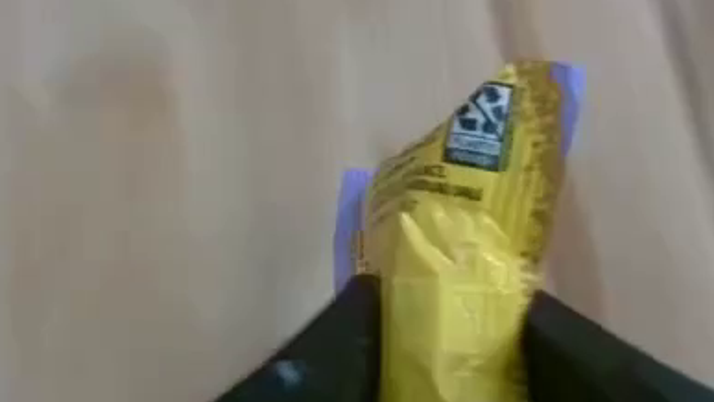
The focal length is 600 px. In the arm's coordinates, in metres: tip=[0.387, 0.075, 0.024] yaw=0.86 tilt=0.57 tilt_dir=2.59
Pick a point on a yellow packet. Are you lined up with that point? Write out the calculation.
Yellow packet: pixel (454, 211)
Going straight down, the gripper lands at: (448, 306)
Gap right in the image ≈ 0.001 m
Gap up in the image ≈ 0.013 m
Image right, in the arm's axes = (cos(yaw), sin(yaw)) = (cos(0.86), sin(0.86)) = (0.652, 0.758)
Image up, in the arm's axes = (-sin(yaw), cos(yaw)) = (-0.758, 0.652)
Move = gap right × image right + gap up × image up = 0.001 × (0.652, 0.758) + 0.013 × (-0.758, 0.652) = (-0.009, 0.009) m
New position = tip + move = (0.387, 0.075) + (-0.009, 0.009) = (0.378, 0.084) m
Distance to move = √((-0.009)² + 0.009²) = 0.013 m
Lined up (within 0.02 m)? 0.013 < 0.02, so yes
